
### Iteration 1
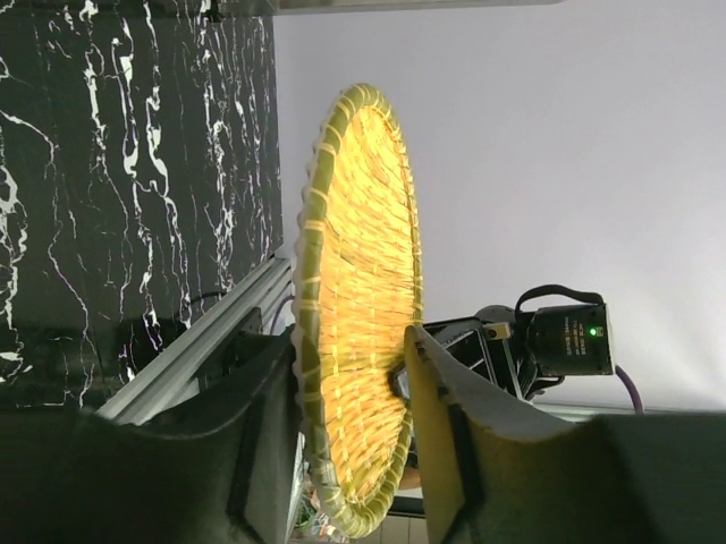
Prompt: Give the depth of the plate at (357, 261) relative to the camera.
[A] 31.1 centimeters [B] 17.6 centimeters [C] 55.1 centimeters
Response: B

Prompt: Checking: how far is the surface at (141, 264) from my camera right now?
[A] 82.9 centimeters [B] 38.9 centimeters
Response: B


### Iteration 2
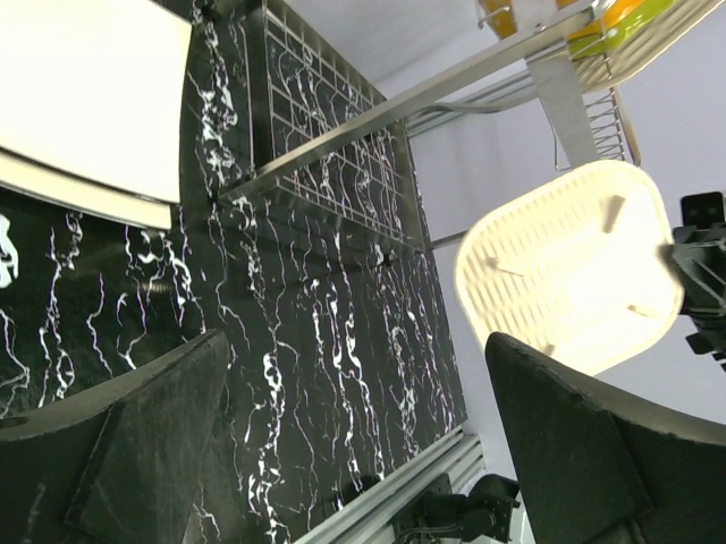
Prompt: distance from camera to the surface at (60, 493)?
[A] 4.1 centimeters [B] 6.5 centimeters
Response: B

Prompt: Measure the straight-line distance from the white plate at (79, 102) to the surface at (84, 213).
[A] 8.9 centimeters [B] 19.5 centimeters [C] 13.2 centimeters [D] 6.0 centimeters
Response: A

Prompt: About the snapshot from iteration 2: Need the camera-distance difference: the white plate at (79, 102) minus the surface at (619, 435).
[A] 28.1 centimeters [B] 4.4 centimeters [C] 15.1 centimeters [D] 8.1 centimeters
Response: A


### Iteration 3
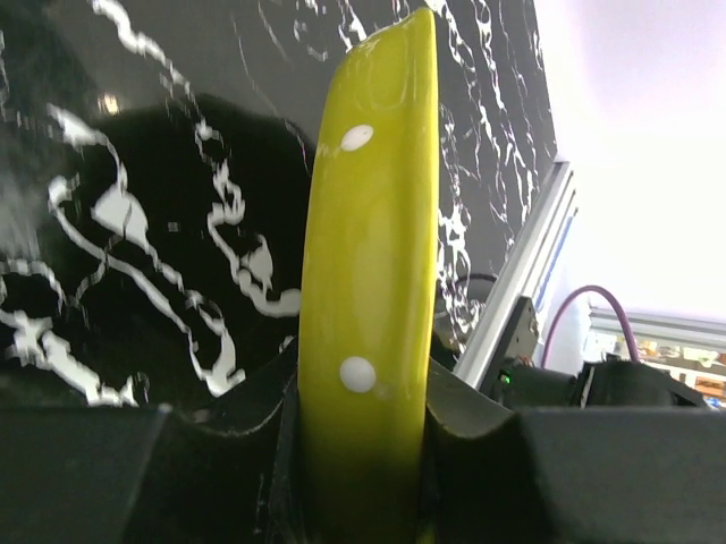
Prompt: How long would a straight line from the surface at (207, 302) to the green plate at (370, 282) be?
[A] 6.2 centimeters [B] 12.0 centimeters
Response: B

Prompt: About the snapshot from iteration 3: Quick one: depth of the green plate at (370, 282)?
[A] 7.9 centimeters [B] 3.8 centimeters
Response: A

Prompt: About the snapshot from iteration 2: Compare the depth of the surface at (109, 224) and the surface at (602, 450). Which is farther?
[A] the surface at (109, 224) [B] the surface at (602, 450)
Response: A

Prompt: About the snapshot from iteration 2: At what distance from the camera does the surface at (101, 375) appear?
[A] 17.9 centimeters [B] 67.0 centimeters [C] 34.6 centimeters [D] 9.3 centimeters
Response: C

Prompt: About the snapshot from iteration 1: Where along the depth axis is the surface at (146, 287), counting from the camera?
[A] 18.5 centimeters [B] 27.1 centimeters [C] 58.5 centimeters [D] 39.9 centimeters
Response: D

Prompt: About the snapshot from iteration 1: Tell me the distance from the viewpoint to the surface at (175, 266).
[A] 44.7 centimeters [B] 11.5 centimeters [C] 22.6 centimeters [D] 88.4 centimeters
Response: A

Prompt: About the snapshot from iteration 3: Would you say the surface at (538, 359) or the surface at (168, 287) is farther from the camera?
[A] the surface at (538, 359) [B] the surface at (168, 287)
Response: A

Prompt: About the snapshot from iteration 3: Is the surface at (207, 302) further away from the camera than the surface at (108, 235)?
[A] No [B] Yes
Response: B

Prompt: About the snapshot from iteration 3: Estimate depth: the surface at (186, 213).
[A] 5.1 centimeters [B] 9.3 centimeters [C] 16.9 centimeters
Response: C

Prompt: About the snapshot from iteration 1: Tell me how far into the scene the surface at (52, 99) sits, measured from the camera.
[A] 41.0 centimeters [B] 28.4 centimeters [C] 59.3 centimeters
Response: B

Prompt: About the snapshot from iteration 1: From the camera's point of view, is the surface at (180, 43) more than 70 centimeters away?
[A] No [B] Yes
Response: A

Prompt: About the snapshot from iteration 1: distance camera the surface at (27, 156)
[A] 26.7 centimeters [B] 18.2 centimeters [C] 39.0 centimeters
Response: A

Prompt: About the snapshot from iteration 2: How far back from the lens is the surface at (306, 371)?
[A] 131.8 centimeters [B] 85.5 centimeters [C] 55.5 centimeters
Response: C

